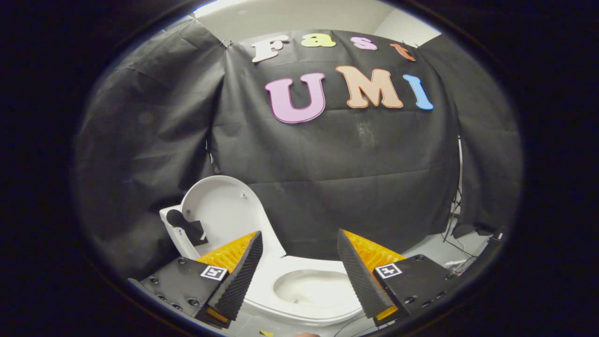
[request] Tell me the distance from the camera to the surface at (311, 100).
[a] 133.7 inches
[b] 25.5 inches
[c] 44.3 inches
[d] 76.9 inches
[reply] [b]
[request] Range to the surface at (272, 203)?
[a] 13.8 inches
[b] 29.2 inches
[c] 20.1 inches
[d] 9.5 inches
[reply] [b]
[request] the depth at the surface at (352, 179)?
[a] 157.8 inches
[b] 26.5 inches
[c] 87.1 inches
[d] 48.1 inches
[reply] [b]
